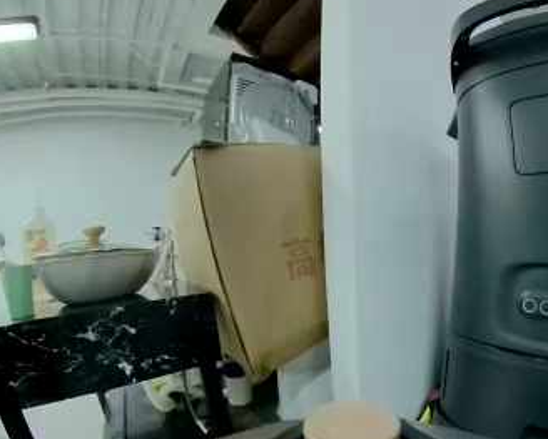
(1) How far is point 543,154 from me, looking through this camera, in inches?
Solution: 9.2
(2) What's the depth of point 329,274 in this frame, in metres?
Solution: 0.509
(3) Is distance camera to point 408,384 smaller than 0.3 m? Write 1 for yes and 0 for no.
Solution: 0
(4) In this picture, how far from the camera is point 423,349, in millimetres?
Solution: 531
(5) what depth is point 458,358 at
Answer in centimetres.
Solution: 32.0
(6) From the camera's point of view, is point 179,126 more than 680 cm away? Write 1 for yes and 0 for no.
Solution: 0
